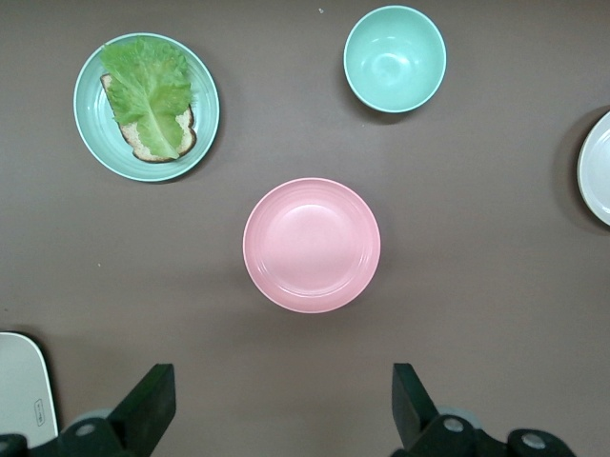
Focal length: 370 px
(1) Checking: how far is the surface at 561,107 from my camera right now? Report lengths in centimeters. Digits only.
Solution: 54.1
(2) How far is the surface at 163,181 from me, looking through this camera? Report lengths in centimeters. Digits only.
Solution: 54.7
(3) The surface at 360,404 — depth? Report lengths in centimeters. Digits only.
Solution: 58.8
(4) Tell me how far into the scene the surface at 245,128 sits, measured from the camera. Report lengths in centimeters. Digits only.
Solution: 54.1
